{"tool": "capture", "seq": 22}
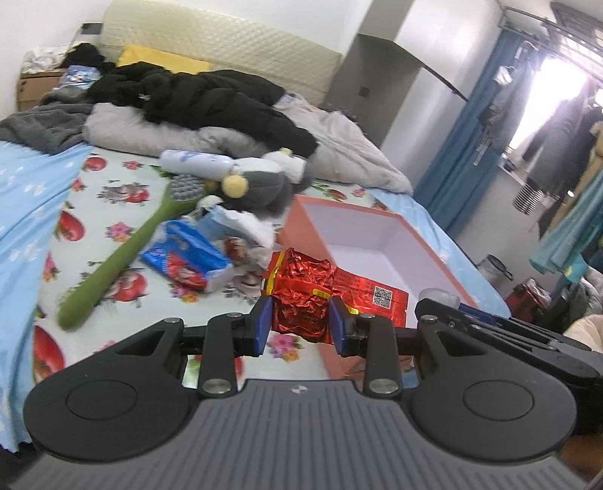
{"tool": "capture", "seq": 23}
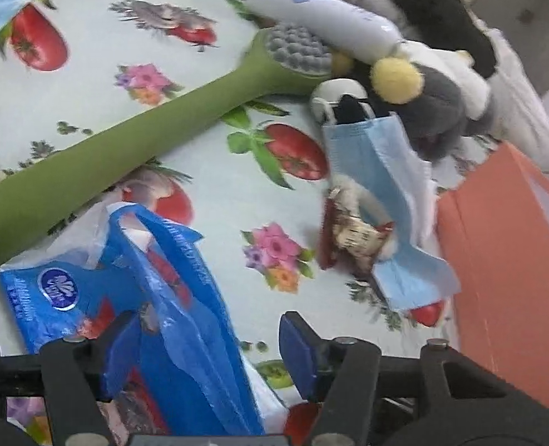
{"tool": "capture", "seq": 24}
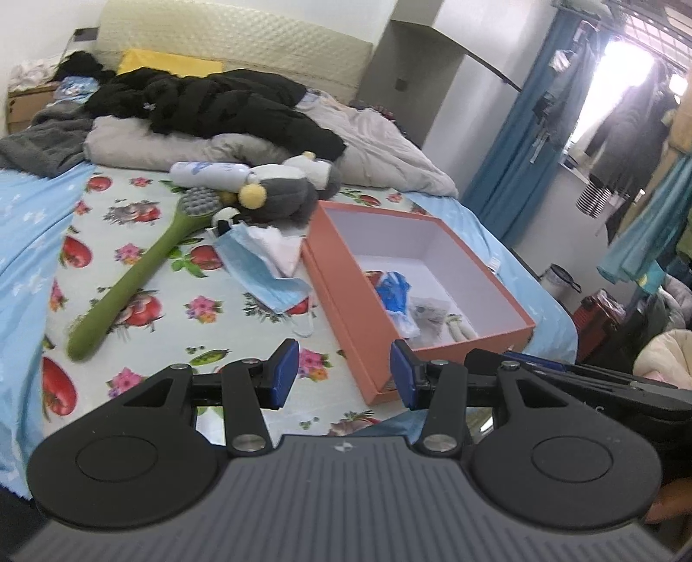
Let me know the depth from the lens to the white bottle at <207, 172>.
~61.0 cm
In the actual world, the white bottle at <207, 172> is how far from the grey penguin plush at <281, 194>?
~16.9 cm
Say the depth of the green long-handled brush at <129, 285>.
~40.2 cm
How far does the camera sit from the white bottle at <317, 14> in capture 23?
~44.4 cm
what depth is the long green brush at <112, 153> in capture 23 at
~23.8 cm
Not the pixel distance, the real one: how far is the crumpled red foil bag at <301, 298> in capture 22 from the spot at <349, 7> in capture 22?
~249.0 cm
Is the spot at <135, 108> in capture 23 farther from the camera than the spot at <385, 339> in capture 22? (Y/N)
Y
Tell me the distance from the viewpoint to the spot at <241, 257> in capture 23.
~27.8 cm
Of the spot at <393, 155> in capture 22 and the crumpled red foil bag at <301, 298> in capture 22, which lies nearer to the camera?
The crumpled red foil bag at <301, 298> in capture 22
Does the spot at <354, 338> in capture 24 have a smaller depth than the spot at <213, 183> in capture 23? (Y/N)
N
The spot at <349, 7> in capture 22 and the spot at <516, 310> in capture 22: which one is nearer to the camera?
The spot at <516, 310> in capture 22
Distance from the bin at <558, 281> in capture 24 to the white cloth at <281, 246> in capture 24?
~219.7 cm
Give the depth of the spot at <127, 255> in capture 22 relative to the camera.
~40.3 cm
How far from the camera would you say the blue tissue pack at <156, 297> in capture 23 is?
~16.0 cm
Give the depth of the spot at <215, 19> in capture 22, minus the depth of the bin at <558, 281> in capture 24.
-54.8 cm
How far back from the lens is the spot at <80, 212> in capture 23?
~22.9 cm
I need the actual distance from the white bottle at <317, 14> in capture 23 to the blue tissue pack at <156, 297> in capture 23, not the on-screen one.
~40.7 cm
